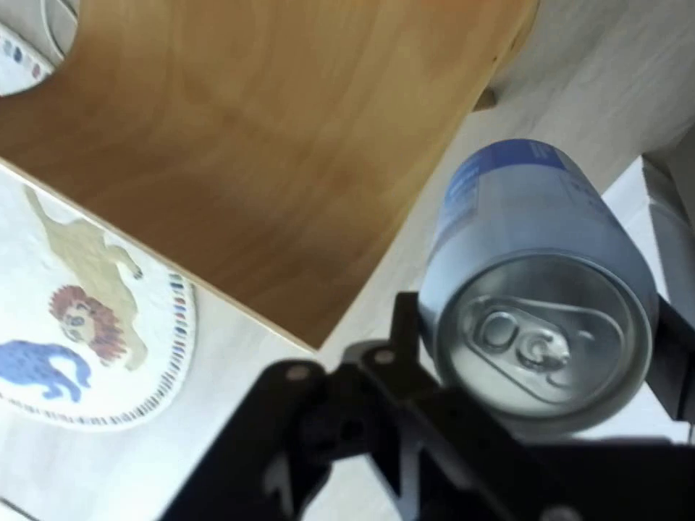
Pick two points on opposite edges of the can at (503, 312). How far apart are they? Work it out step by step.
Real span: about 6.4 cm
Edges: (435, 364), (621, 226)
Apparent span = sqrt((621 - 435)^2 + (364 - 226)^2) = 232 px
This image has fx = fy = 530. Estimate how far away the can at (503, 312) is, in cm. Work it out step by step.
Depth = focal length * real span / apparent span = 530 * 6.4 / 232 = 14.6 cm
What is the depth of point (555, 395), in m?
0.149
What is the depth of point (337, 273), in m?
0.520
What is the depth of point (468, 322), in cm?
14.5
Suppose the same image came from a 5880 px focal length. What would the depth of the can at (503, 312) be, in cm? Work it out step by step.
Depth = focal length * real span / apparent span = 5880 * 6.4 / 232 = 162.2 cm
